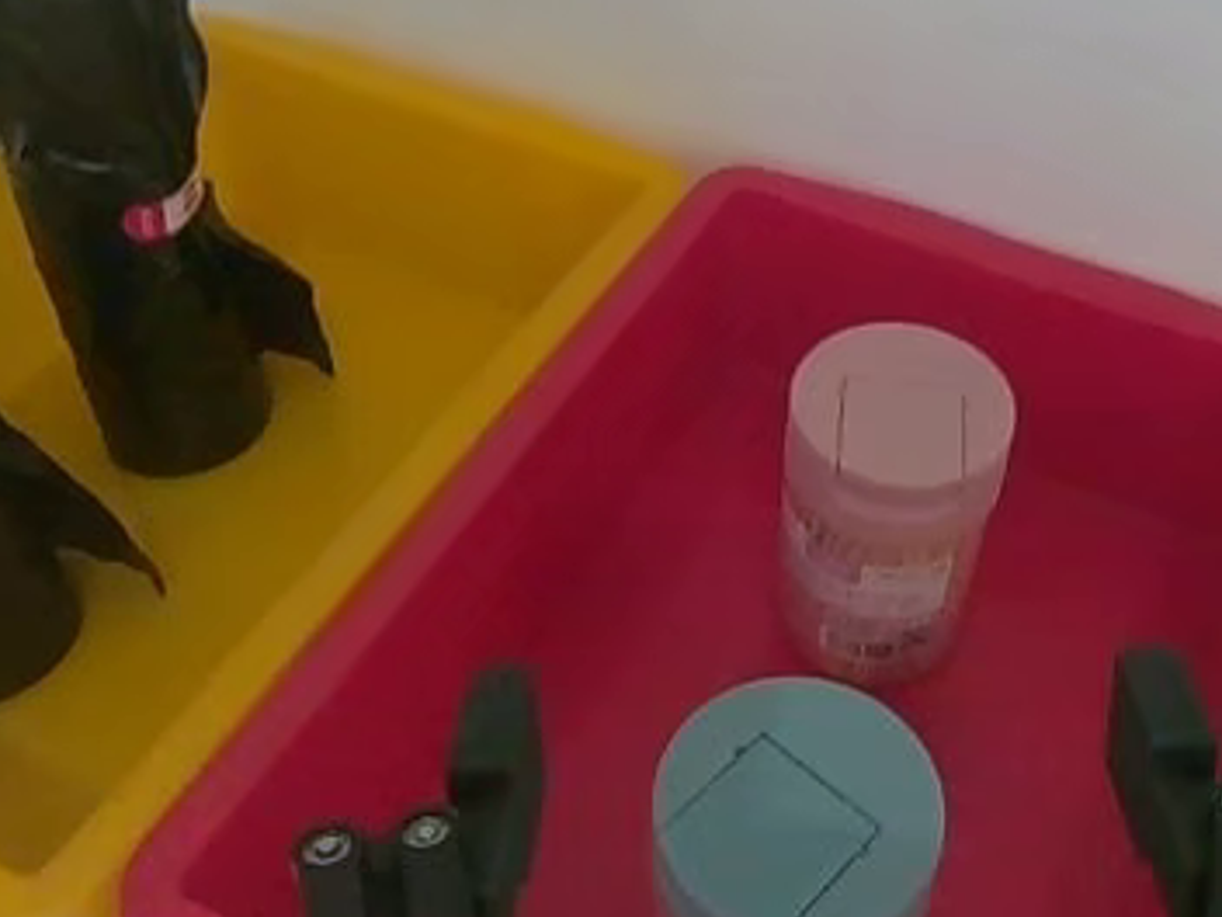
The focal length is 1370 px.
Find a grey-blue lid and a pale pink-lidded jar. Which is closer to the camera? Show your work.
Grey-blue lid: pixel (800, 797), depth ≈ 23.1 cm
Pale pink-lidded jar: pixel (897, 408), depth ≈ 29.9 cm
Comparison: 23.1 < 29.9
Closer: grey-blue lid
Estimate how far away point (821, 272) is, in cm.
38.0
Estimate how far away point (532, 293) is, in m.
0.419
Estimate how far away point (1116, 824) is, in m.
0.324
